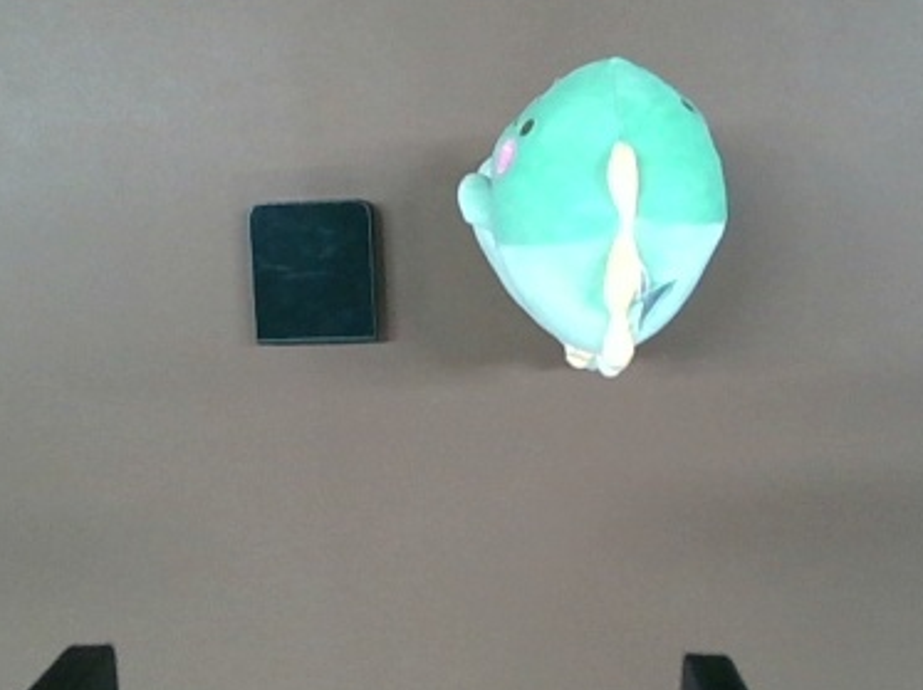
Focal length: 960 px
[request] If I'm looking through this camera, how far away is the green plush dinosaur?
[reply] ~15.2 in.
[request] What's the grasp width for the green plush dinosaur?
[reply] ~4.4 in.
